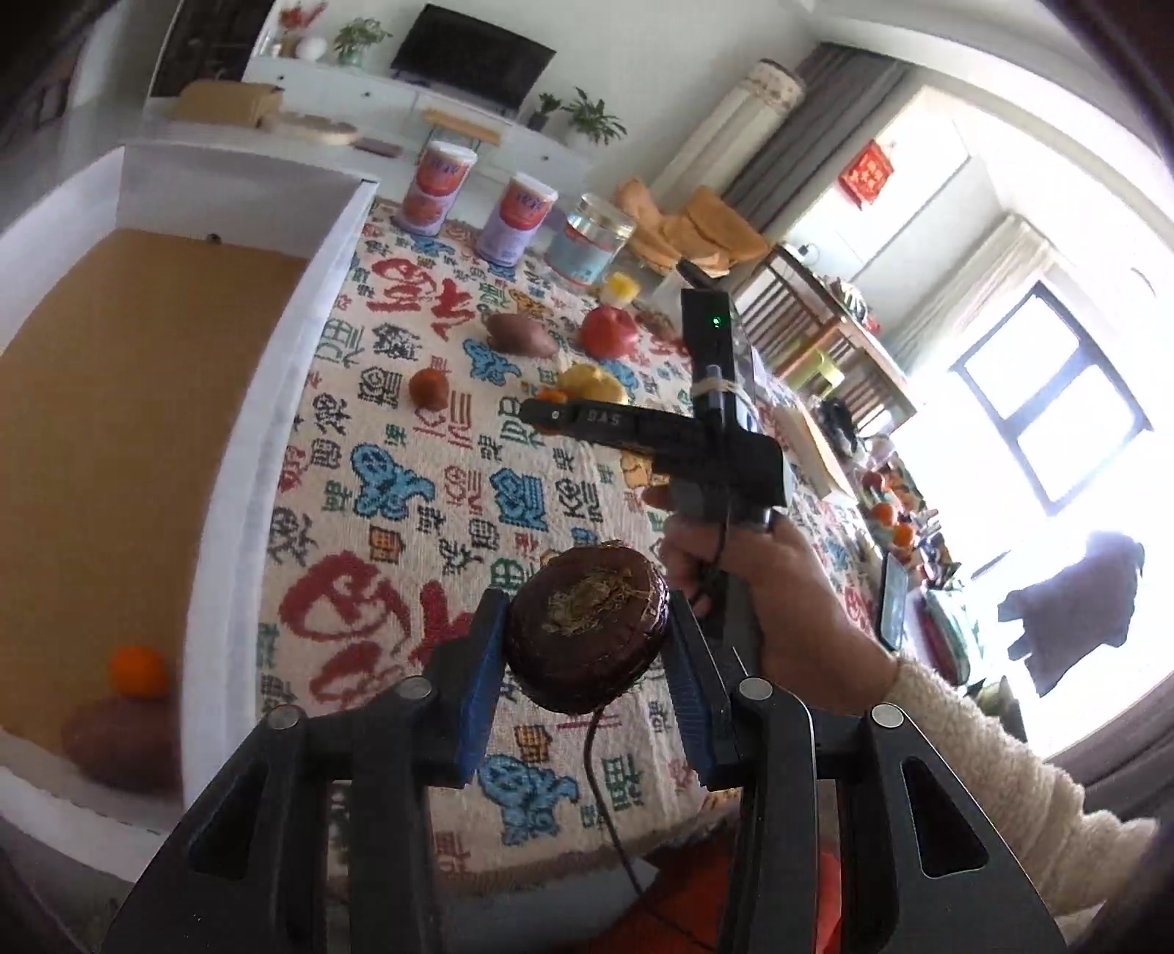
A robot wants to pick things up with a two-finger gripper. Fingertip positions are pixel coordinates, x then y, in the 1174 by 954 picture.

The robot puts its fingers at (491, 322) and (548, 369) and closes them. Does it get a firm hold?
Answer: Yes

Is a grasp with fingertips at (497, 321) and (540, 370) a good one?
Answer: Yes

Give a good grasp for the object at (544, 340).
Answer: [[478, 332], [558, 356]]

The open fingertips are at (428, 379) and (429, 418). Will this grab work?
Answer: Yes

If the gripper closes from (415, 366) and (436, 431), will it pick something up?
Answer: Yes

